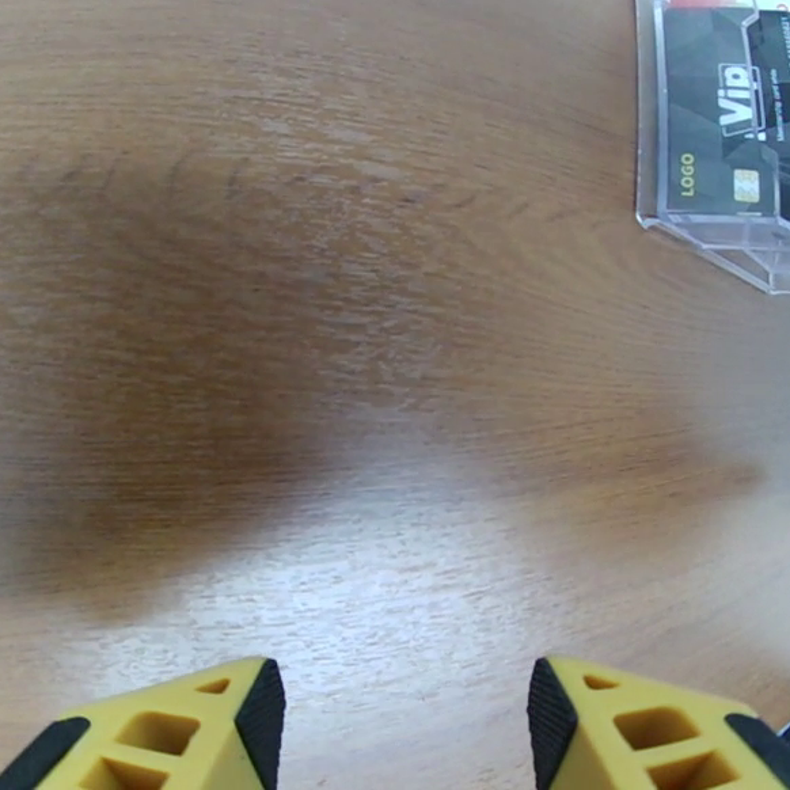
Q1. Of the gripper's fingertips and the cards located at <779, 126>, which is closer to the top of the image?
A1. The cards located at <779, 126>

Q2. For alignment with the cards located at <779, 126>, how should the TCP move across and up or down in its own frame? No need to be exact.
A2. 12 centimeters to the right, then 10 centimeters up

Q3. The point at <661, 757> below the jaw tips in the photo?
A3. Yes

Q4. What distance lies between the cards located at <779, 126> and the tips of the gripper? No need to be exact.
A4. Roughly 18 centimeters

